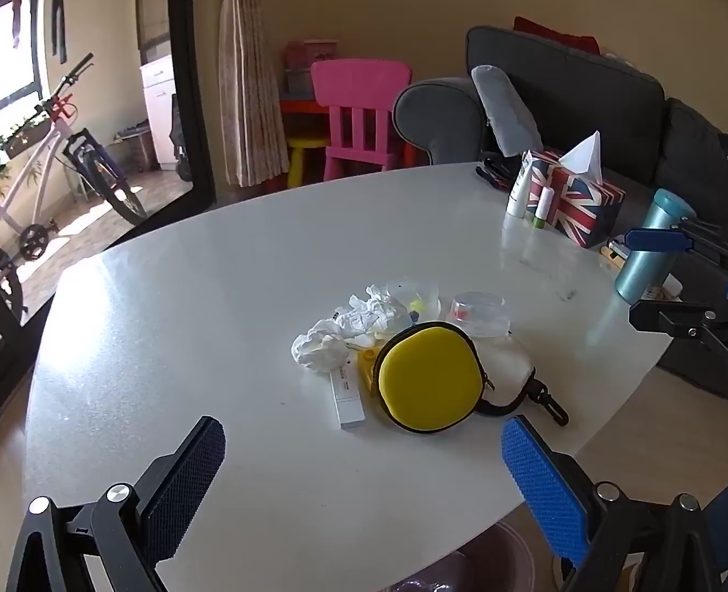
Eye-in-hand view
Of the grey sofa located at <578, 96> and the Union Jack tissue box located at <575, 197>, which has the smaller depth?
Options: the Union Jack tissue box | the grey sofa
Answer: the Union Jack tissue box
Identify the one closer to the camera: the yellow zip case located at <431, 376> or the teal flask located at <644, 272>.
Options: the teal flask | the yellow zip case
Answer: the yellow zip case
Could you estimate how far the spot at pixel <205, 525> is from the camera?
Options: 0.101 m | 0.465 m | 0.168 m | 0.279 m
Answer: 0.168 m
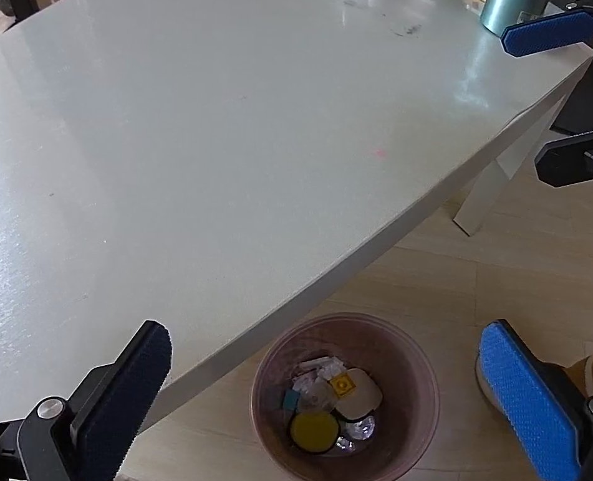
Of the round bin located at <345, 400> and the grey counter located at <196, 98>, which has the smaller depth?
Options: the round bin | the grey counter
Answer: the grey counter
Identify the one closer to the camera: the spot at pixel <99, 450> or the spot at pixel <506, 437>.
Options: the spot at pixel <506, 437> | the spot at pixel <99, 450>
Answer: the spot at pixel <99, 450>
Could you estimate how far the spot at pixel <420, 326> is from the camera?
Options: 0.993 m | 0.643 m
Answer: 0.643 m
